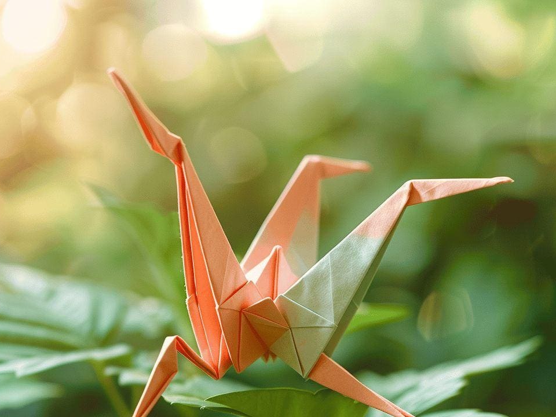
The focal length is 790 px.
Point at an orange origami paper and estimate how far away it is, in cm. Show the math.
Position in the image: (274, 274)
Edge pixels: (187, 296), (508, 181)
Size in pixels = √((508 − 187)² + (296 − 181)²) = 341 px
Actual size ≈ 9.0 cm
Distance from the camera = focal length × actual size / size in pixels = 790 × 9.0 / 341 = 20.9 cm
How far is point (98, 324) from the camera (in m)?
0.286
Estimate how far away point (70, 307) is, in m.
0.289
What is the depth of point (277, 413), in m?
0.217
